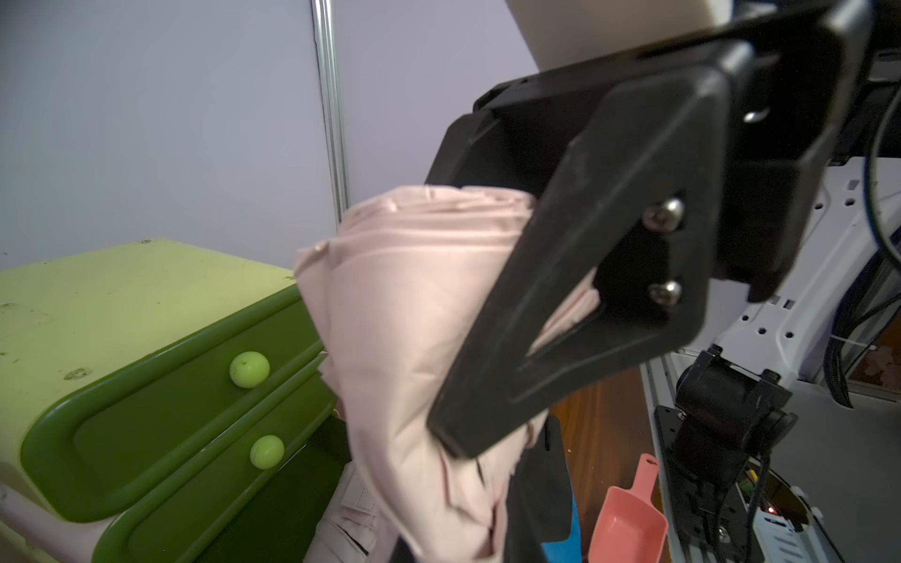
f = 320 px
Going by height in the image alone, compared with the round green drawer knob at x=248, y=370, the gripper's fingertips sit lower.
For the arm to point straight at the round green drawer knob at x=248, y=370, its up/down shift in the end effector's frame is 0.047 meters down.
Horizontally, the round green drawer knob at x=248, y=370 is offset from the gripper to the left.
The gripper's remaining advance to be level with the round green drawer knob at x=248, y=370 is 0.112 meters.
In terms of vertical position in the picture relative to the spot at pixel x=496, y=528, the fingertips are further up.
